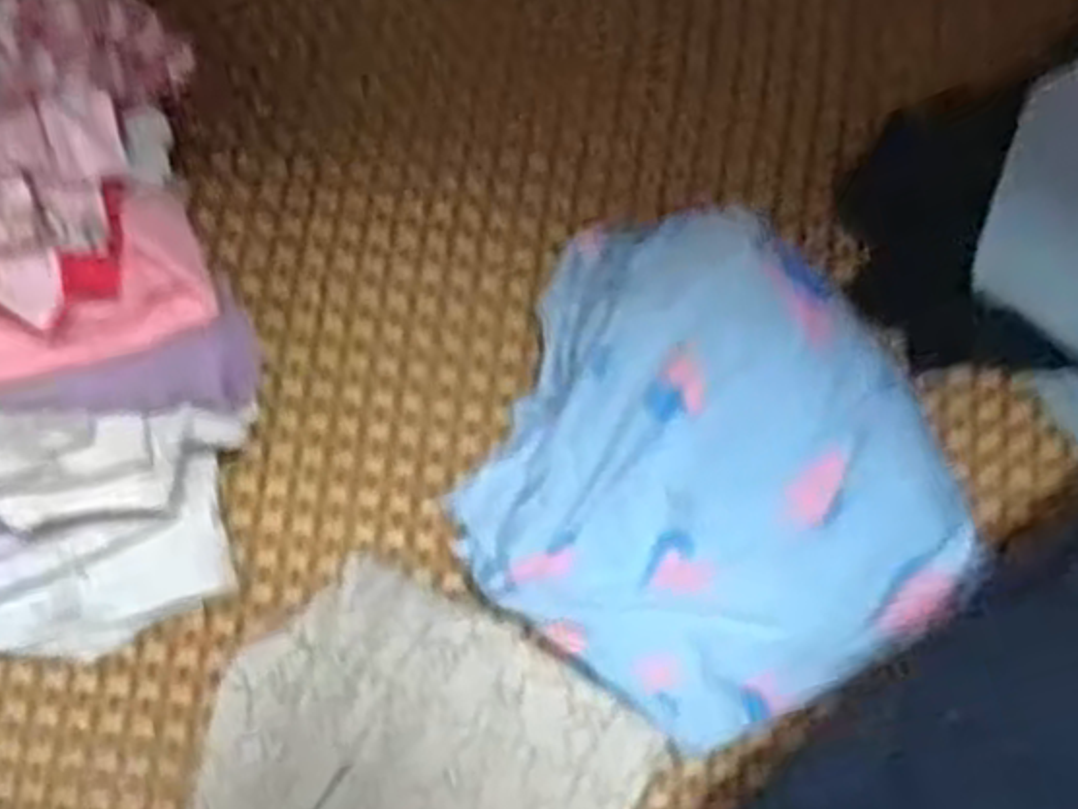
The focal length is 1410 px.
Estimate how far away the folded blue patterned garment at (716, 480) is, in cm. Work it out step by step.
Endpoints: (561, 250), (929, 619)
Physical span ≈ 24.4 cm
Apparent span = √((929 - 561)² + (619 - 250)²) = 521 px
Distance = focal length × physical span / apparent span = 1410 × 24.4 / 521 = 66.0 cm
